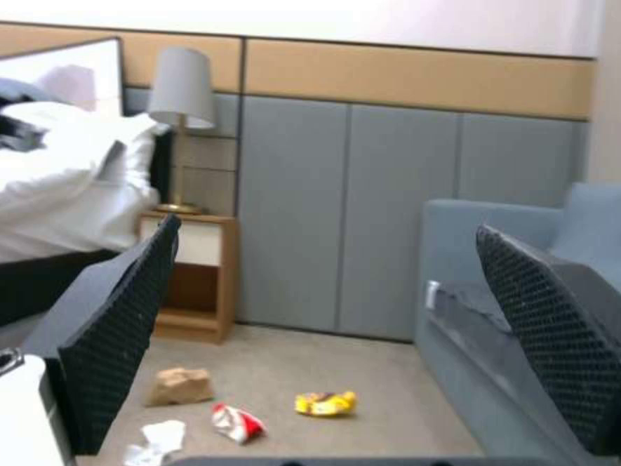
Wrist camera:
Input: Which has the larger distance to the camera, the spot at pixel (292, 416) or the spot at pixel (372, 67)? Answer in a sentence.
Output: It would be the spot at pixel (372, 67).
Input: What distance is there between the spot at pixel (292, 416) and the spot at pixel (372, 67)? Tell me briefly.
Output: Around 136 cm.
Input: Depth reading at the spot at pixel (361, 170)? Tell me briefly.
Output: Approximately 182 cm.
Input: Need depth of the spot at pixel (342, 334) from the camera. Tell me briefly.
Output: Maybe 186 cm.
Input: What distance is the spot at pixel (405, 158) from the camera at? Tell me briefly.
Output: 181 cm from the camera.
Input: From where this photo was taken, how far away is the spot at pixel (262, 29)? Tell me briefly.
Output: About 182 cm from the camera.
